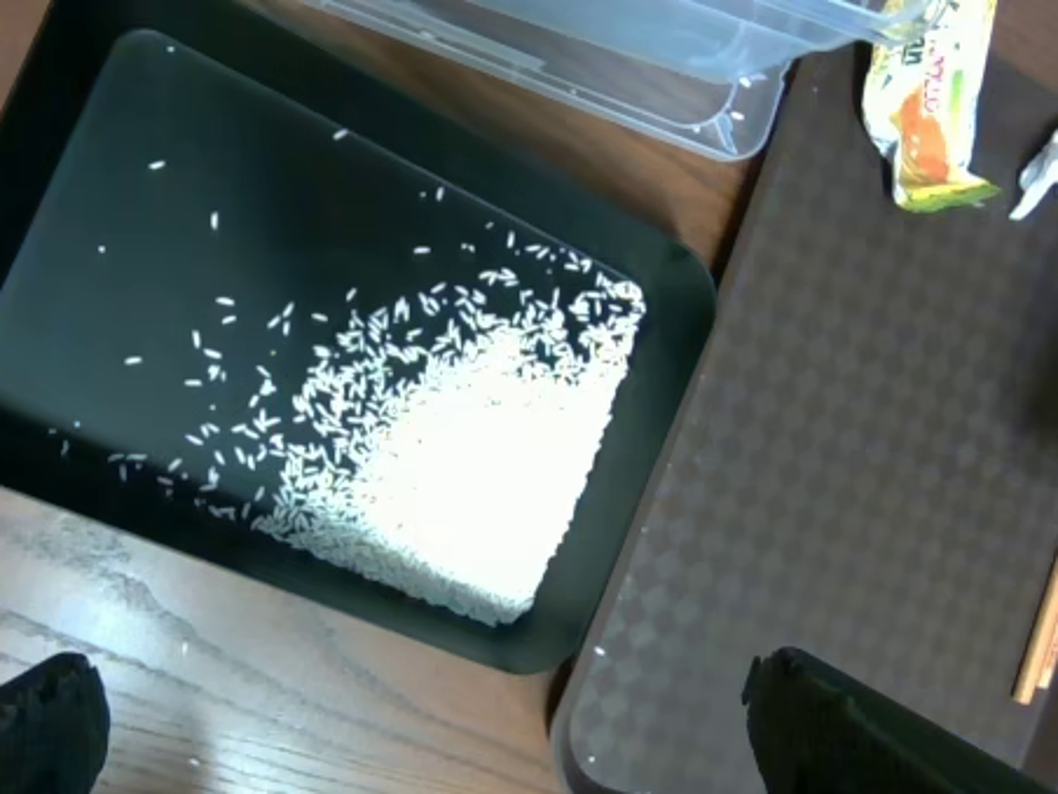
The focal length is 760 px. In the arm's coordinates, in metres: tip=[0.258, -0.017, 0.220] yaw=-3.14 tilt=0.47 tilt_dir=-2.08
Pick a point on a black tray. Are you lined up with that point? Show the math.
Black tray: pixel (97, 305)
Where the gripper would land: (286, 475)
Gap right in the picture ≈ -0.074 m
Gap up in the picture ≈ 0.068 m
Picture right, in the arm's axes = (cos(yaw), sin(yaw)) = (cos(-3.14), sin(-3.14)) = (-1.000, -0.002)
Picture up, in the arm's axes = (-sin(yaw), cos(yaw)) = (0.002, -1.000)
Move = gap right * picture right + gap up * picture up = -0.074 * (-1.000, -0.002) + 0.068 * (0.002, -1.000) = (0.074, -0.068) m
Target = tip + move = (0.258, -0.017) + (0.074, -0.068) = (0.332, -0.085) m
Length of the move = sqrt(0.074^2 + (-0.068)^2) = 0.100 m
Lined up (within 0.02 m)? 0.100 >= 0.02, so no
